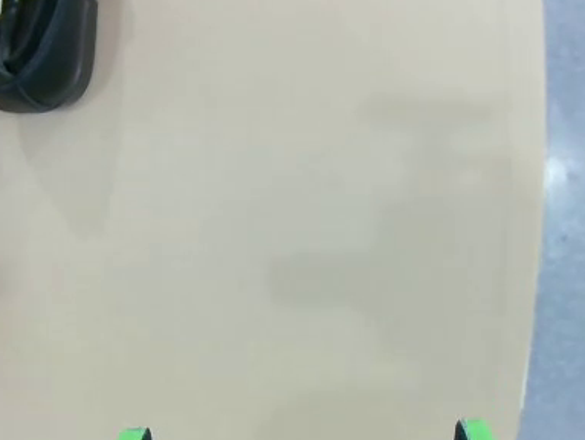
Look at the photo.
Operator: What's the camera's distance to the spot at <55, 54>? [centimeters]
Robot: 28.2 cm.
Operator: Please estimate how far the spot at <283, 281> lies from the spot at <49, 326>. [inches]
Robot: 6.8 in.
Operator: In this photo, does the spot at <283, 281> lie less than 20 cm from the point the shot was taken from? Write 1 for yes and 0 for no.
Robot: 0
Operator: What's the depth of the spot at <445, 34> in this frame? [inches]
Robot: 13.9 in.
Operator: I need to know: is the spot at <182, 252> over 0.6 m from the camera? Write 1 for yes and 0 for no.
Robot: 0
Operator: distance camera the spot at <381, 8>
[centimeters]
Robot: 35.0 cm.
